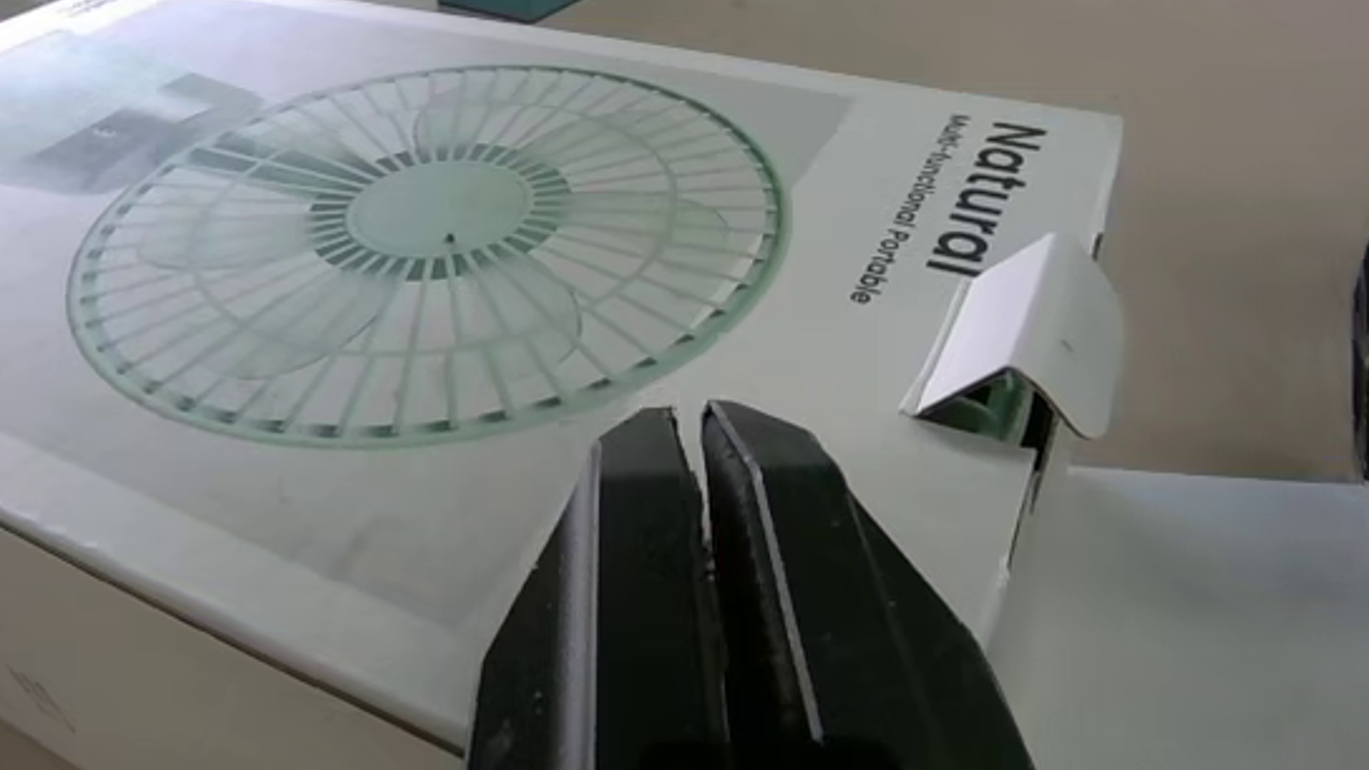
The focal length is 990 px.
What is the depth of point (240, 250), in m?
0.147
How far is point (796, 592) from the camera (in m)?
0.066
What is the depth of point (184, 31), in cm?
22.2
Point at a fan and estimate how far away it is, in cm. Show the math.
Location: (469, 252)
Edge pixels: (72, 311), (784, 202)
Size in pixels = √((784 - 72)² + (311 - 202)²) = 720 px
True size ≈ 10.4 cm
Distance = focal length × true size / size in pixels = 990 × 10.4 / 720 = 14.3 cm
